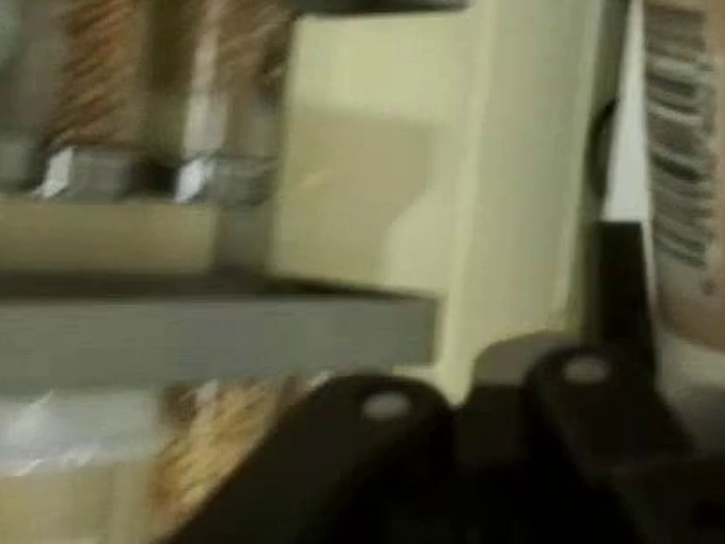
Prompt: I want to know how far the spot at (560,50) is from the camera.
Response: ~656 millimetres

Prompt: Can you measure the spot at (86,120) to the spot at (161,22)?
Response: ~45 millimetres

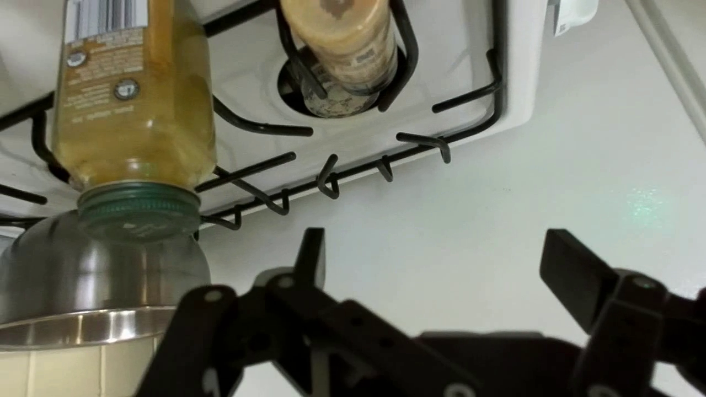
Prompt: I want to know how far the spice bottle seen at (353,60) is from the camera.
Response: ~207 millimetres

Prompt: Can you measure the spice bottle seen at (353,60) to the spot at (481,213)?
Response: ~267 millimetres

